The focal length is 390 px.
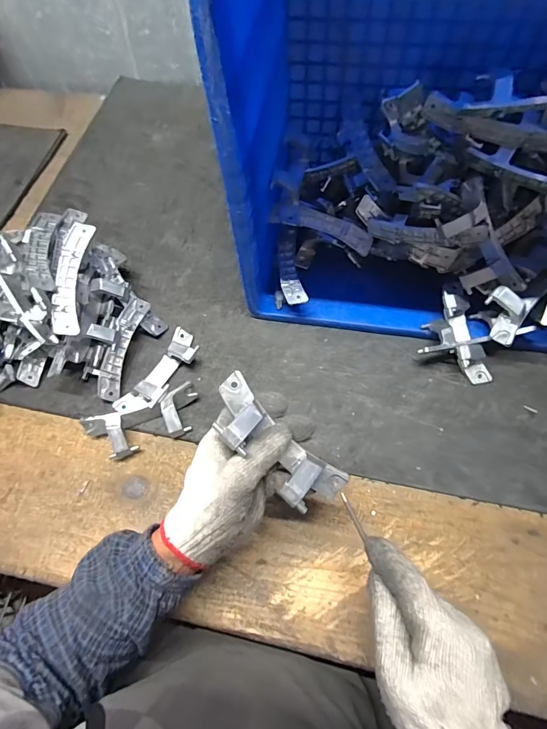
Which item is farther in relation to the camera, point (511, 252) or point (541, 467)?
point (511, 252)

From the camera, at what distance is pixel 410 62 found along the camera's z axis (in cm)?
51.2

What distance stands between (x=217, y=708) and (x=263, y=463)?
0.19 metres

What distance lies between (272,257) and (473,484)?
42.2 cm

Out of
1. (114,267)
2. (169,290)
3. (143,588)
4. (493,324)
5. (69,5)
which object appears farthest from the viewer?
(69,5)

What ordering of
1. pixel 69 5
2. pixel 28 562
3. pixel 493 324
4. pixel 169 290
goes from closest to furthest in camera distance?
1. pixel 28 562
2. pixel 493 324
3. pixel 169 290
4. pixel 69 5

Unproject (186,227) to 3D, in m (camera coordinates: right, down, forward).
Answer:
(-0.158, -0.250, 0.701)

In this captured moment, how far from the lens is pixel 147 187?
75.4 centimetres

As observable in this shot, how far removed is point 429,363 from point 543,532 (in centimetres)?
24.4

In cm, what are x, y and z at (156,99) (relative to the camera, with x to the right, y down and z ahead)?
(-26.5, -60.0, 87.3)

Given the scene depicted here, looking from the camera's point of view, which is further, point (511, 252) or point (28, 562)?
point (511, 252)

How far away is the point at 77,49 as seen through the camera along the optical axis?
0.87 meters

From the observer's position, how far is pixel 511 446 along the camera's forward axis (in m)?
0.50

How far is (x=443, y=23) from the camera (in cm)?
47.7

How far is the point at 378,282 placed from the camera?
2.057ft

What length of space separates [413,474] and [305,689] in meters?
0.25

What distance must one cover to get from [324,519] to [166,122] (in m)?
0.86

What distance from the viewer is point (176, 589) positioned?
35.4 centimetres

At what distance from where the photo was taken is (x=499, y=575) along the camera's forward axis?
17.12 inches

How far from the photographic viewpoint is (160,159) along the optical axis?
31.14 inches

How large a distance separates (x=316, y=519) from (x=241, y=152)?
1.365ft

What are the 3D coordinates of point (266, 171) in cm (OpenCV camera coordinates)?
(-0.9, -25.0, 49.9)

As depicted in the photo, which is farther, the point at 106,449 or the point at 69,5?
the point at 69,5
